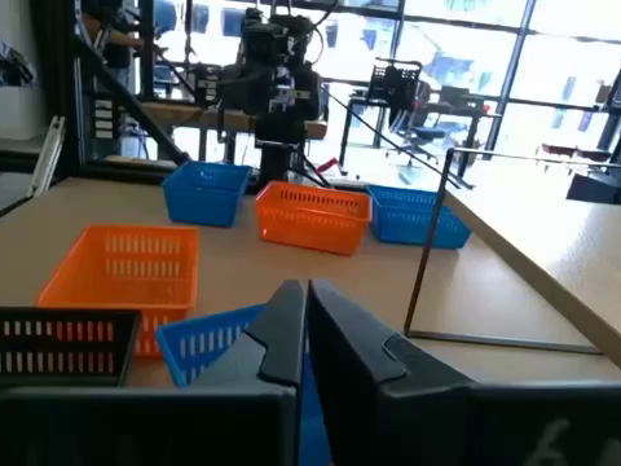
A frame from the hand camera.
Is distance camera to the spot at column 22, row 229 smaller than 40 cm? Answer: nope
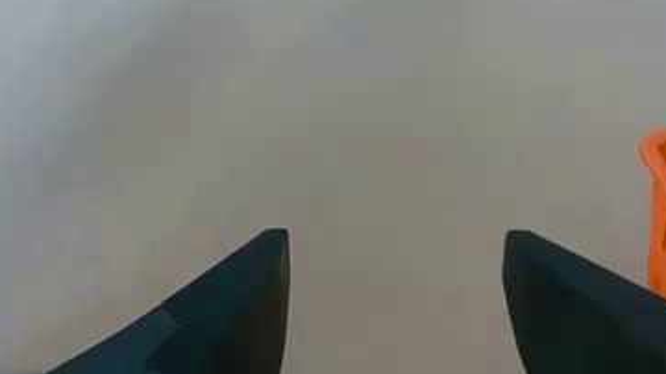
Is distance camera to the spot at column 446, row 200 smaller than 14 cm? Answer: nope
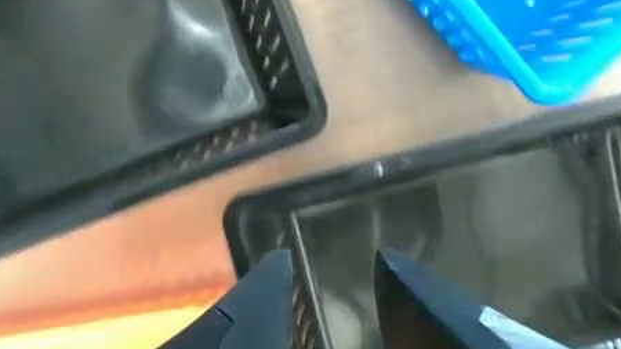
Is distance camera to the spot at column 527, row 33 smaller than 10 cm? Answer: nope
